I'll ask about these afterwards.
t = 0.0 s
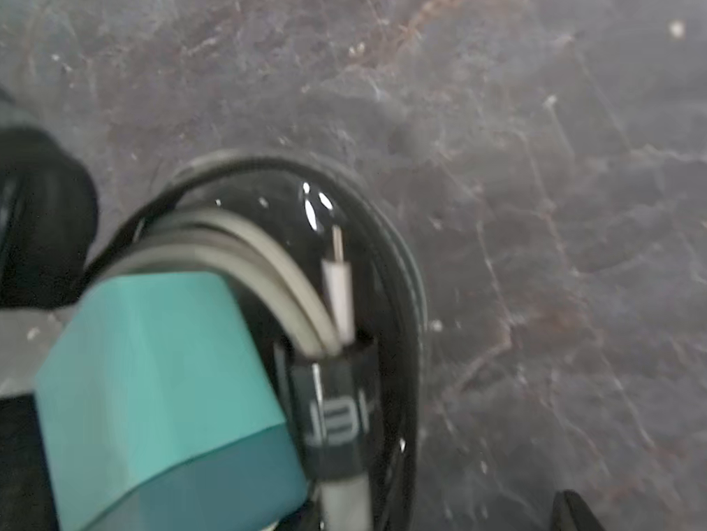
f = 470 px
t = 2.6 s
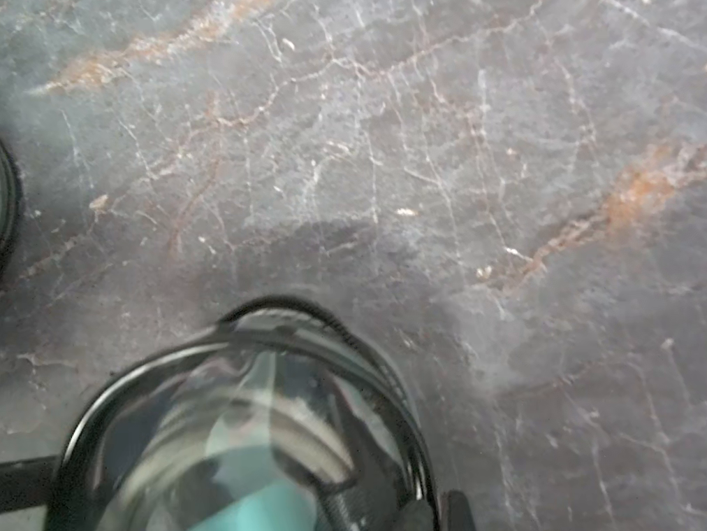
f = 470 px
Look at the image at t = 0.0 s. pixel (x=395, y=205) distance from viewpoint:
10.3cm
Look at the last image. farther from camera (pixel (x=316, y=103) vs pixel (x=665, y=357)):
pixel (x=316, y=103)
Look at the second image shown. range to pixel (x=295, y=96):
13.3cm
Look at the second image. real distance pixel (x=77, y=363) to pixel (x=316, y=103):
10.3cm
